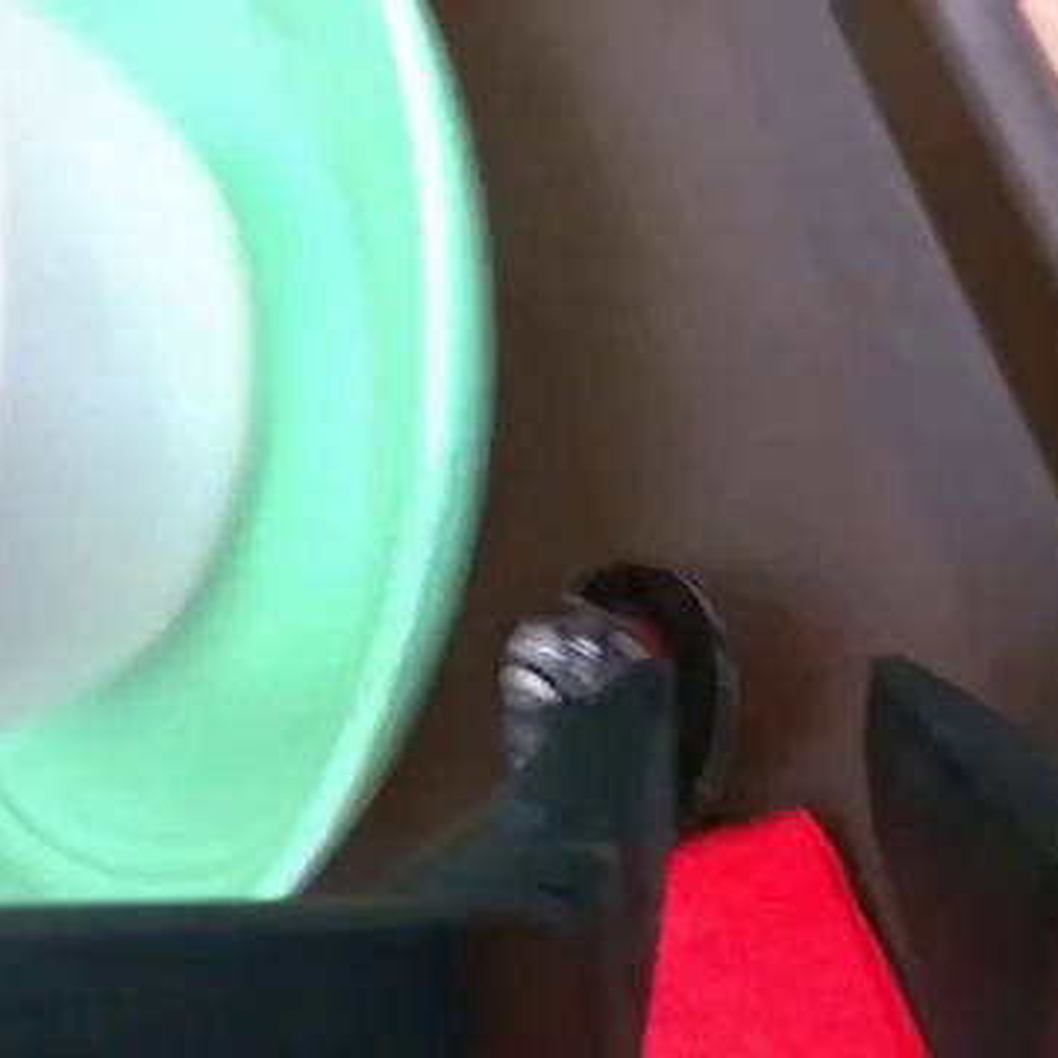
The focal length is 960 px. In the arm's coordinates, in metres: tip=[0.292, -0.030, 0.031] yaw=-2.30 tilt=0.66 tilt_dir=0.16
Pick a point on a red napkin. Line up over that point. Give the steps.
Red napkin: at (745, 956)
Where the gripper would land: (878, 665)
Gap right in the image ≈ -0.018 m
Gap up in the image ≈ -0.044 m
Image right, in the arm's axes = (cos(yaw), sin(yaw)) = (cos(-2.30), sin(-2.30)) = (-0.666, -0.746)
Image up, in the arm's axes = (-sin(yaw), cos(yaw)) = (0.746, -0.666)
Move = gap right · image right + gap up · image up = -0.018 · (-0.666, -0.746) + (-0.044) · (0.746, -0.666) = (-0.021, 0.043) m
Goal = tip + move = (0.292, -0.030) + (-0.021, 0.043) = (0.271, 0.013) m
Distance to move = √((-0.021)² + 0.043²) = 0.048 m
Lined up before moving (within 0.02 m)? 0.048 ≥ 0.02, so no
